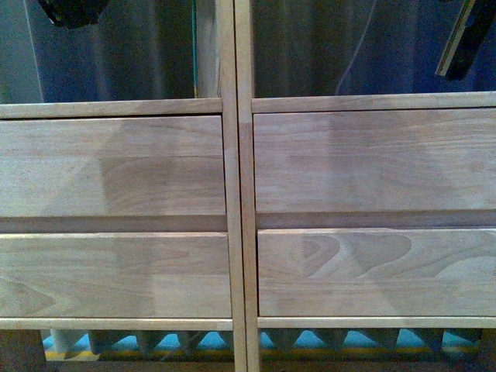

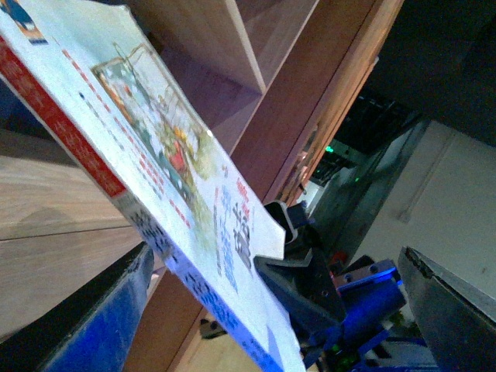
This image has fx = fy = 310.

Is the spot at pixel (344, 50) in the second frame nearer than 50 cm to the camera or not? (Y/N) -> N
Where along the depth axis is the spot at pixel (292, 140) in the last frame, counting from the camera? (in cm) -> 78.0 cm
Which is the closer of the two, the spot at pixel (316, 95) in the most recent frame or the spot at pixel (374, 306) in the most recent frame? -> the spot at pixel (374, 306) in the most recent frame
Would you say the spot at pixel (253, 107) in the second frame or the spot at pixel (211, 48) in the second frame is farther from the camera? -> the spot at pixel (253, 107) in the second frame
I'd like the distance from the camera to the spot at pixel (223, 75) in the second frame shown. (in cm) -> 68.6 cm
